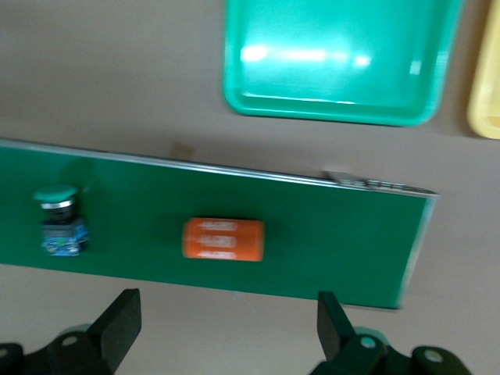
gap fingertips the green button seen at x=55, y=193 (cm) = 27
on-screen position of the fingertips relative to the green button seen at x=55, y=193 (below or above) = below
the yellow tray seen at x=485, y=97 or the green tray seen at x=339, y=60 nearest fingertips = green tray
